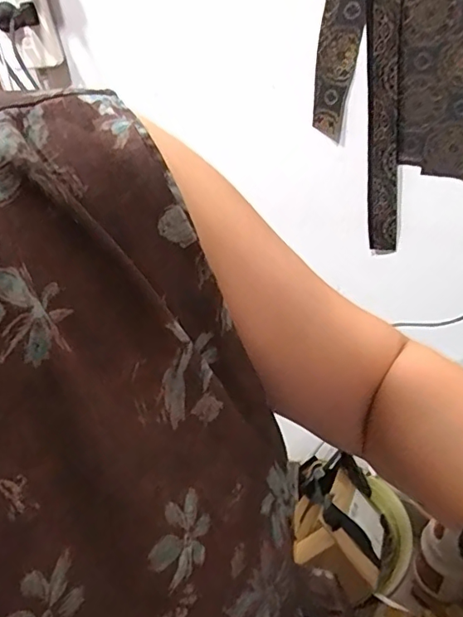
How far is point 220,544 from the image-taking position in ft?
0.746

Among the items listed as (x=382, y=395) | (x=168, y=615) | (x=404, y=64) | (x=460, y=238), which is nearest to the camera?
(x=168, y=615)

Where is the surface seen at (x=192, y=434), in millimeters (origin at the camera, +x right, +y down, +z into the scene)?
(-17, 55, 227)

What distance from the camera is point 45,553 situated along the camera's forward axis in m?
0.180

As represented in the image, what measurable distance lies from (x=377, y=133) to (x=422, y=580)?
855mm

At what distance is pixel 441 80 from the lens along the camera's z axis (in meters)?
0.575

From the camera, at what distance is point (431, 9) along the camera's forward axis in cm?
53.9

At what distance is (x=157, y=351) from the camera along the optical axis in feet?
0.702

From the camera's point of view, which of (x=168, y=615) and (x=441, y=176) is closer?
(x=168, y=615)

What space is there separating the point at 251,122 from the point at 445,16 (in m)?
0.269

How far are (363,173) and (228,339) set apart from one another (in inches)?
19.32

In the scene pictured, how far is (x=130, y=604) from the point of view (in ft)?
0.661

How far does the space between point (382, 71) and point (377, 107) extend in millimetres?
39

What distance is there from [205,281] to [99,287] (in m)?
0.053

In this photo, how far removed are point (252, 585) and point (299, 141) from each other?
57.5 cm

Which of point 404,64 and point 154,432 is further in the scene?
point 404,64

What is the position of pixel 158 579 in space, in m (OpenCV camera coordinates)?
(-0.029, 0.107, 0.207)

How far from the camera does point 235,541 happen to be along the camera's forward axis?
9.18 inches

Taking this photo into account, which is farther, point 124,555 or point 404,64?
point 404,64

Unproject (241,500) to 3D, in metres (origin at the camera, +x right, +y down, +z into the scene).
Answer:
(0.004, 0.089, 0.243)

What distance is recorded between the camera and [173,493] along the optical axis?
215 mm

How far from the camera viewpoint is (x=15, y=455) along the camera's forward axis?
0.172 metres

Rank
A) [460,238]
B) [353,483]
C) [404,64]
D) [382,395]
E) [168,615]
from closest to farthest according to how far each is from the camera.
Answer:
[168,615]
[382,395]
[404,64]
[460,238]
[353,483]
